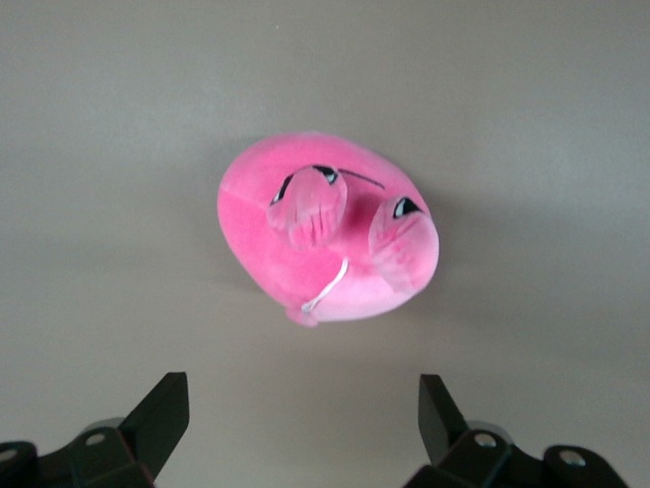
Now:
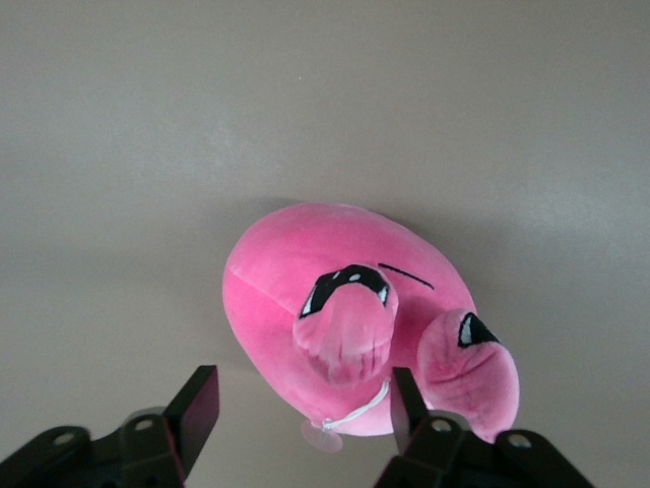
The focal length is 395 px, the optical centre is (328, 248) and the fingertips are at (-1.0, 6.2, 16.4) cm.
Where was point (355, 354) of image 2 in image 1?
[305, 215]
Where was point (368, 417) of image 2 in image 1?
[336, 294]
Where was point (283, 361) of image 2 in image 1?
[267, 255]
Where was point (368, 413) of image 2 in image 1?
[335, 289]
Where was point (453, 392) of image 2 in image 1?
[389, 253]
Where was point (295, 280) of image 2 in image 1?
[271, 186]
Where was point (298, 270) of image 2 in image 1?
[273, 178]
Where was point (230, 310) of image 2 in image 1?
[223, 222]
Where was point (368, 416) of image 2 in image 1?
[336, 293]
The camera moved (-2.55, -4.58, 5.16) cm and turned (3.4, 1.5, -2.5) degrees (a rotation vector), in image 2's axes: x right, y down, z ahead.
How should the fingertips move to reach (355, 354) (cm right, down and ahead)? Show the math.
In image 1: (305, 215)
Lens distortion: small
Corrected for the turn = (305, 215) rotated by (-3.4, -1.5, 2.5) degrees = (296, 237)
Shift in y = 237 − 354 = -117 px
Pixels from centre = 237 − 248 = -11 px
Depth = (focal length × move down − pixels from centre × move ahead) ÷ shift = (395 × (-4.58) − (-11) × 5.16) ÷ (-117) = (-1809.1 − (-56.76)) ÷ (-117) = -1752.34 ÷ (-117) = 15.0 cm
Right of the camera = (x − centre x) × depth ÷ focal length = (355 − 328) × 15.0 ÷ 395 = 1.0 cm
Down from the camera = (y − centre y) × depth ÷ focal length = (354 − 248) × 15.0 ÷ 395 = 4.0 cm
Offset = (right, down, depth) − fingertips = (1.0, 4.0, 15.0) − (-1.0, 6.2, 16.4) = (2.0, -2.2, -1.4) cm
Between the fingers? no
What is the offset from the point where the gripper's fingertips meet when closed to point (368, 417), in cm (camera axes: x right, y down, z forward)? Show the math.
In image 1: (336, 294)
Lens distortion: small
Corrected for the turn = (336, 294) rotated by (-3.4, -1.5, 2.5) degrees = (323, 318)
Shift in y = 318 − 417 = -99 px
Pixels from centre = 318 − 248 = 70 px
Depth = (focal length × move down − pixels from centre × move ahead) ÷ shift = (395 × (-4.58) − 70 × 5.16) ÷ (-99) = (-1809.1 − 361.2) ÷ (-99) = -2170.3 ÷ (-99) = 21.9 cm
Right of the camera = (x − centre x) × depth ÷ focal length = (368 − 328) × 21.9 ÷ 395 = 2.2 cm
Down from the camera = (y − centre y) × depth ÷ focal length = (417 − 248) × 21.9 ÷ 395 = 9.4 cm
Offset = (right, down, depth) − fingertips = (2.2, 9.4, 21.9) − (-1.0, 6.2, 16.4) = (3.2, 3.2, 5.5) cm
Between the fingers? no
